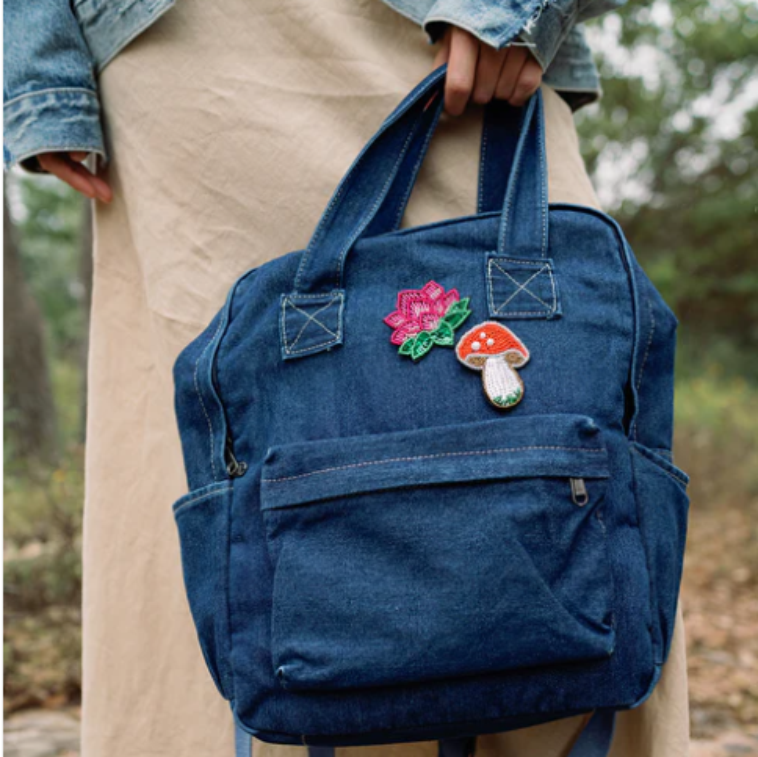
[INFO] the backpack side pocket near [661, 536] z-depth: 93.9 cm.
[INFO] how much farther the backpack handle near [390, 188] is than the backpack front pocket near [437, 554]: 15.1 cm.
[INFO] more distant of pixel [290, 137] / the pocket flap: Pixel [290, 137].
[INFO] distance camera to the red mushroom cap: 92.7 cm.
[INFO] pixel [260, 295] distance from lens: 98.4 cm.
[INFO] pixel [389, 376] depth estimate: 93.4 cm.
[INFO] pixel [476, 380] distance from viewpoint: 92.3 cm.
